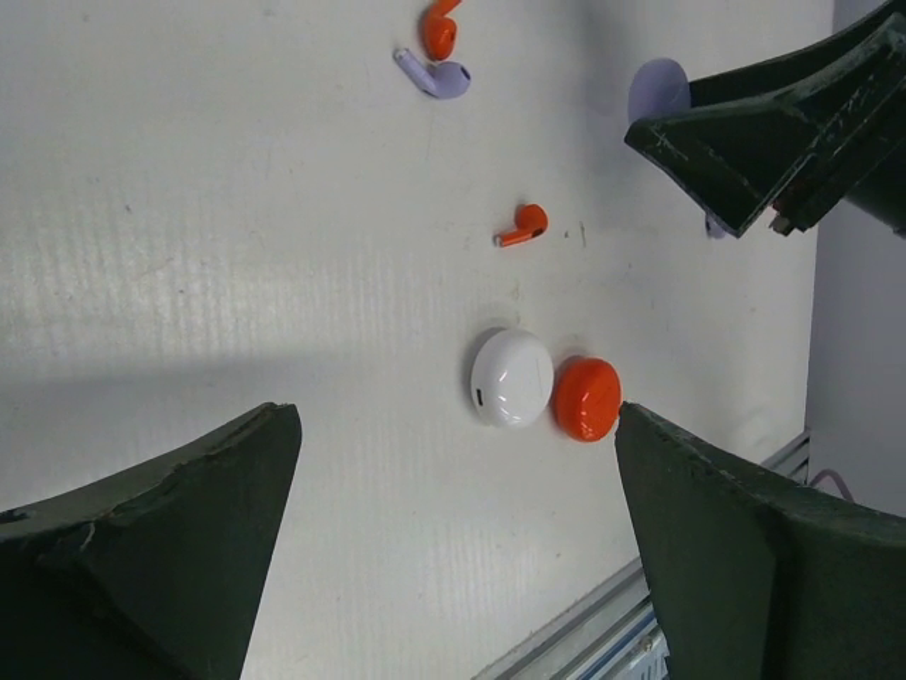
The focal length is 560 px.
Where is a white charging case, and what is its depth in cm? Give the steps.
Position in the image: (514, 367)
Edge pixels: (512, 329), (512, 427)
Span in the image = 427 − 329 = 98 px
Physical span ≈ 4.7 cm
Depth = focal length × physical span ÷ span in the image = 560 × 4.7 ÷ 98 = 26.9 cm
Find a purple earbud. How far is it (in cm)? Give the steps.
Position in the image: (445, 81)
Edge pixels: (402, 68), (467, 86)
Span in the image = √((467 − 402)² + (86 − 68)²) = 67 px
Physical span ≈ 2.8 cm
Depth = focal length × physical span ÷ span in the image = 560 × 2.8 ÷ 67 = 23.4 cm
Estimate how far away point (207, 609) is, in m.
0.097
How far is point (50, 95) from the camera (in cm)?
14.8
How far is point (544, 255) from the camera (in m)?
0.300
